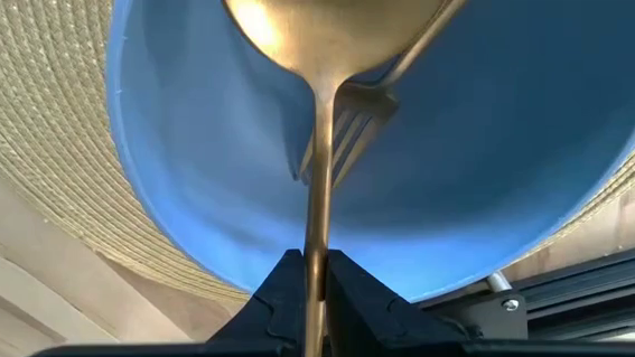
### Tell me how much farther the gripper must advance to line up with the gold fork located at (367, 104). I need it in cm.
6.5

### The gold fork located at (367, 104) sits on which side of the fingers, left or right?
right

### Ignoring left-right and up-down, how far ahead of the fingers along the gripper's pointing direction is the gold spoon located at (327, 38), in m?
0.016

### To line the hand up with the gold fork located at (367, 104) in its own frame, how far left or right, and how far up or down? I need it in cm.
right: 2.5 / up: 4.0

